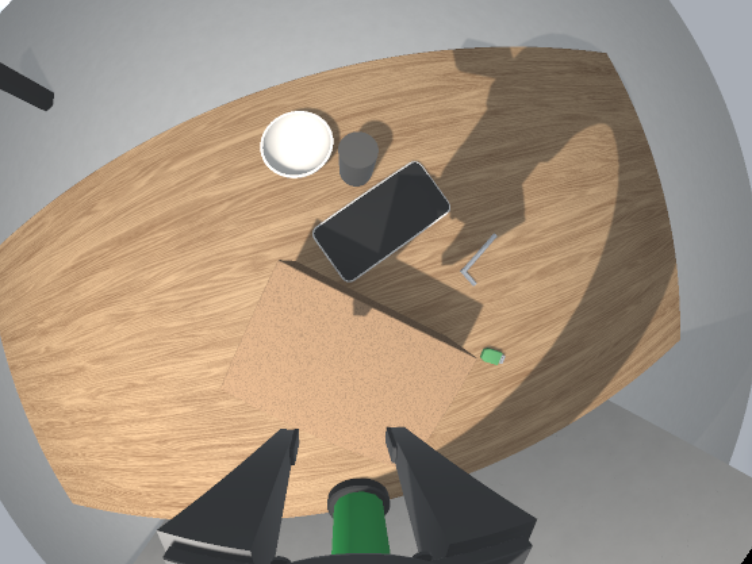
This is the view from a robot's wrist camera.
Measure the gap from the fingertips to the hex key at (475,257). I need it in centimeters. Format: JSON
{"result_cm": 27.9}
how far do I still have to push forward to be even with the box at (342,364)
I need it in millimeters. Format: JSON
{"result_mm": 114}
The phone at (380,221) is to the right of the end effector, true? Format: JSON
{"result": true}
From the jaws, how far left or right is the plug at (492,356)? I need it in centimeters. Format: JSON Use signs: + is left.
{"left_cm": -19.7}
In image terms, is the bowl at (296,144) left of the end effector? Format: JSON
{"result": true}
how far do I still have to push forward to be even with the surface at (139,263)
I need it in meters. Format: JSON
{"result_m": 0.215}
